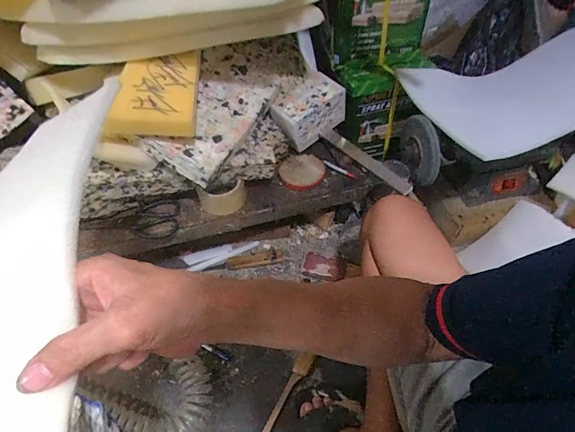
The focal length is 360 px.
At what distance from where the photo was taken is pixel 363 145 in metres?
1.06

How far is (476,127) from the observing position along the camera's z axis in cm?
111.0

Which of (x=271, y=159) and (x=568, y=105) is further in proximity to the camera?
(x=568, y=105)

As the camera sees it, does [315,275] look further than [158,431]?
Yes

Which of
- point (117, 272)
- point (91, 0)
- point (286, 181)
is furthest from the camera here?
point (286, 181)

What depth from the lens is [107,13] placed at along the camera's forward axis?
572mm

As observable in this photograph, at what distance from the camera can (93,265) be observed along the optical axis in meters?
0.24

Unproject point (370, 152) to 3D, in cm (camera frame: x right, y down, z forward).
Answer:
(24.7, -18.8, 108.8)

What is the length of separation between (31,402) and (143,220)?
1.922 ft

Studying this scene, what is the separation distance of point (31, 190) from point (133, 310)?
13.4 cm

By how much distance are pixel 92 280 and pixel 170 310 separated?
0.190ft

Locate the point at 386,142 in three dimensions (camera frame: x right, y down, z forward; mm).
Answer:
(292, -217, 1070)

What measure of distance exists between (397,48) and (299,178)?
470 millimetres

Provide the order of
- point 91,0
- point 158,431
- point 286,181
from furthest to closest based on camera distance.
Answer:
1. point 286,181
2. point 158,431
3. point 91,0

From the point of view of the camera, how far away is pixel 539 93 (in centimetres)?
108.4

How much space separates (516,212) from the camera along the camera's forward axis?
33.93 inches

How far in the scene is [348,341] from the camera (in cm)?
31.4

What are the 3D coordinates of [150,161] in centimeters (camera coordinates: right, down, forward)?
(-25.7, -10.1, 68.2)

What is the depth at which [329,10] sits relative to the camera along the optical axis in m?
0.78

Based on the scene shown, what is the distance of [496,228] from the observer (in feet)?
2.84

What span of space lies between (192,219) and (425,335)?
559mm

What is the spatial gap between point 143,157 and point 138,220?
154mm

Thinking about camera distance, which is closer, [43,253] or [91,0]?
[43,253]
